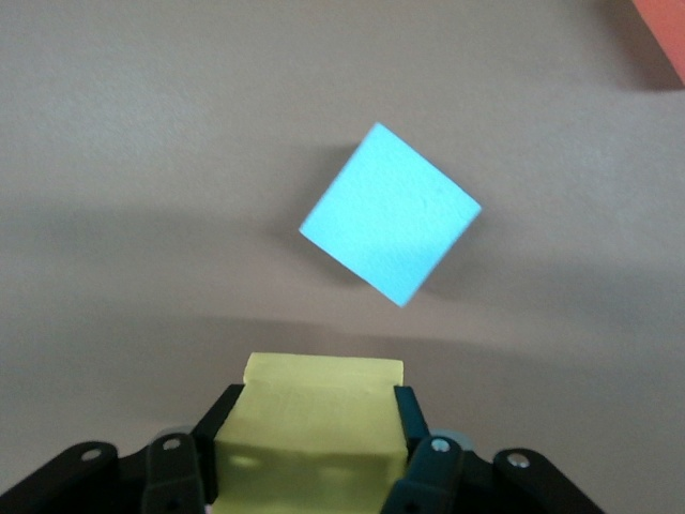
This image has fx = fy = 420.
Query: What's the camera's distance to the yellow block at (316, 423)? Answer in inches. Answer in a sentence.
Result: In this image, the depth of the yellow block at (316, 423) is roughly 4.9 inches.
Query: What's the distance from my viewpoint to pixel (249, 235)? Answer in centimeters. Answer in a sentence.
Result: Along the camera's viewing axis, pixel (249, 235) is 24.7 centimeters out.
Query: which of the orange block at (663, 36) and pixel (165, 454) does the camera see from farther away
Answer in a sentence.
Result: Of the two, the orange block at (663, 36) and pixel (165, 454), the farther is the orange block at (663, 36).
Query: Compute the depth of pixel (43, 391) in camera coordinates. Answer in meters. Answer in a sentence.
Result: Seen from the camera, pixel (43, 391) lies at a depth of 0.265 meters.
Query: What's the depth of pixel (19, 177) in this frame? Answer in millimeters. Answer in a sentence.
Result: The z-distance from the camera to pixel (19, 177) is 246 millimeters.
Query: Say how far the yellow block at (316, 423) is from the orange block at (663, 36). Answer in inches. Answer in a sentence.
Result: As the crow flies, the yellow block at (316, 423) to the orange block at (663, 36) is 10.3 inches.
